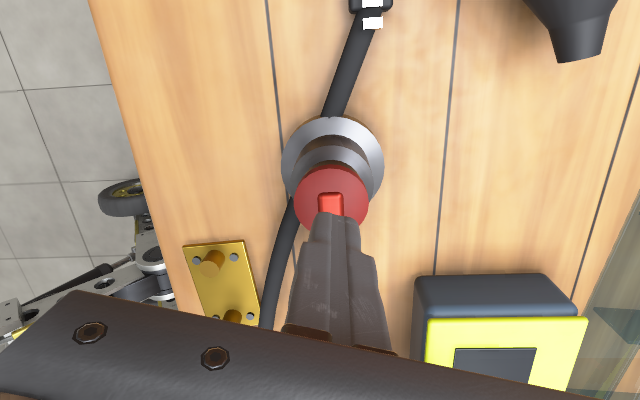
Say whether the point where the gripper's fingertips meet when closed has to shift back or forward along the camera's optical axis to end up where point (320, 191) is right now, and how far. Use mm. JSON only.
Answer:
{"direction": "forward", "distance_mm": 32}

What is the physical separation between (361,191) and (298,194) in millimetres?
36

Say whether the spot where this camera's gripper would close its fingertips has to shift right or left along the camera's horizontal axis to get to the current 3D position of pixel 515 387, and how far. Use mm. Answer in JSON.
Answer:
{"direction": "right", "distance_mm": 32}

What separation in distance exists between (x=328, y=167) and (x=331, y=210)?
0.080 ft

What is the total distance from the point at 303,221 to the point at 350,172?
0.133ft

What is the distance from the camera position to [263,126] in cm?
25.9

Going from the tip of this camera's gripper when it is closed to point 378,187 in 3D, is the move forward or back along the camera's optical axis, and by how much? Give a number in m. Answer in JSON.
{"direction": "forward", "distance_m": 0.103}

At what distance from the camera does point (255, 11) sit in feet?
0.746

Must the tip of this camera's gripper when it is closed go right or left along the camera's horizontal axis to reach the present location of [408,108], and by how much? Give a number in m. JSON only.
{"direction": "right", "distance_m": 0.061}

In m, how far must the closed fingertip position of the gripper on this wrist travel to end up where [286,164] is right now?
0.111

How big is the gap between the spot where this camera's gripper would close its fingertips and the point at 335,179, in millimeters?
40

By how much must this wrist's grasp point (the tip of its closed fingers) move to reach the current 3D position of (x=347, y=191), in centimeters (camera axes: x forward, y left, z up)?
(3.1, -1.0, 2.0)

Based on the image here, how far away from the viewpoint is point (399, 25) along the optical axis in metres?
0.227

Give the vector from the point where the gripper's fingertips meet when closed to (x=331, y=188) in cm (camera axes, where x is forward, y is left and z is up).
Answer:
(3.1, -0.1, 2.2)

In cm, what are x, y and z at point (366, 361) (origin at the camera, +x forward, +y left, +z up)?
(6.1, -0.9, -3.0)

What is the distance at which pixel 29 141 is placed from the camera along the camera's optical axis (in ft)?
3.488

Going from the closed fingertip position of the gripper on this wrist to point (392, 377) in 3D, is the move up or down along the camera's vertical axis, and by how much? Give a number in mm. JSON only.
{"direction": "down", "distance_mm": 17}

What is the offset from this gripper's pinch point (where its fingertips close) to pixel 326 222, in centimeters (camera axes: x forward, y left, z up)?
(-1.5, 0.3, 0.6)

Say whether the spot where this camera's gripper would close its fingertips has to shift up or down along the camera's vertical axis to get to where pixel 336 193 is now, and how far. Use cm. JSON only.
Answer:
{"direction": "up", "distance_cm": 1.9}

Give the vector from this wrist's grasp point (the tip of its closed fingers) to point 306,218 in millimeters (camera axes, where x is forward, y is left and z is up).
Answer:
(40, 14, 4)
